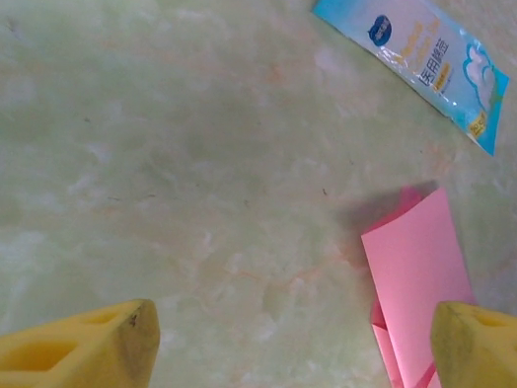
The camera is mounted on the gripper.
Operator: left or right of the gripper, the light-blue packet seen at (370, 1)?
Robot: Right
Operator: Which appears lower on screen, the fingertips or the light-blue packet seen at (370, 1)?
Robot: The fingertips
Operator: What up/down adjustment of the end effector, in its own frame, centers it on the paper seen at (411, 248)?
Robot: Down by 0.104 m
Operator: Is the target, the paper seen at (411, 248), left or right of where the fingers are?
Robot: Right
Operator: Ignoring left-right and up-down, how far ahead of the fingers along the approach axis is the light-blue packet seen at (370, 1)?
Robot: Around 0.234 m
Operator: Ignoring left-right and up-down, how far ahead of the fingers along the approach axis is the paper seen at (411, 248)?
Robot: Around 0.144 m
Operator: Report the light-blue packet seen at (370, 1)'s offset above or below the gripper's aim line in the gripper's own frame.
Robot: Up by 0.046 m
